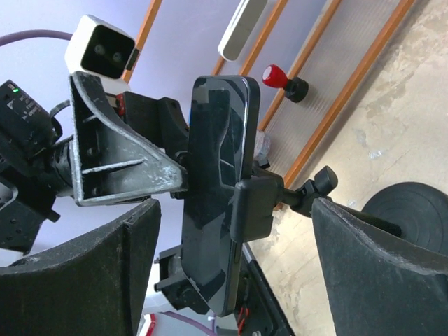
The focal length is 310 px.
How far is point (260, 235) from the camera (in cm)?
17.1
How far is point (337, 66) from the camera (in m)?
0.480
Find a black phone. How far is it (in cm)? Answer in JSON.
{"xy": [226, 94], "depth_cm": 17.0}
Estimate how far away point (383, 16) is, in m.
0.437
